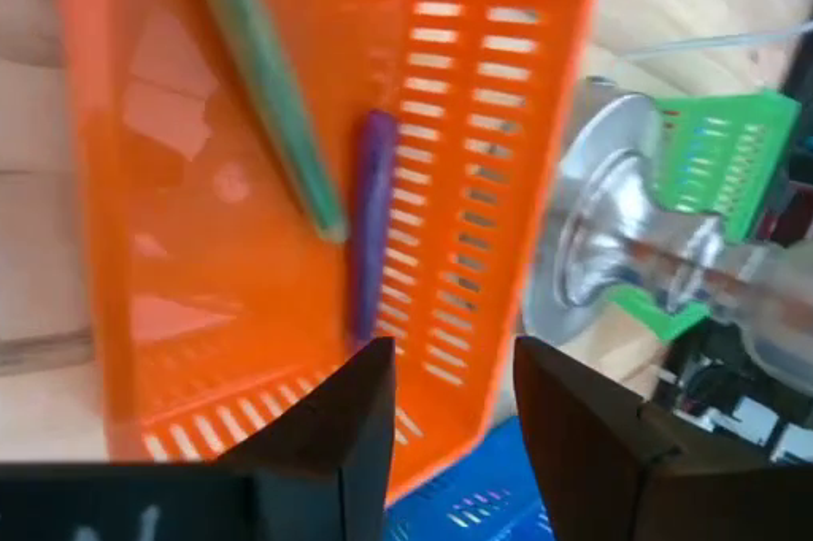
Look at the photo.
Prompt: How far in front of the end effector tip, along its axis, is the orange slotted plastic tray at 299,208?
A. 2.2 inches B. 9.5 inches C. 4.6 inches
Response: A

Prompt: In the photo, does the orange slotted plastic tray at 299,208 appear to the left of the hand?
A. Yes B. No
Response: A

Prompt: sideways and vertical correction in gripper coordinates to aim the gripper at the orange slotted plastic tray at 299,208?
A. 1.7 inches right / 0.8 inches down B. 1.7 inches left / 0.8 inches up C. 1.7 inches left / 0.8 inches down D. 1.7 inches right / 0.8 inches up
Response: B

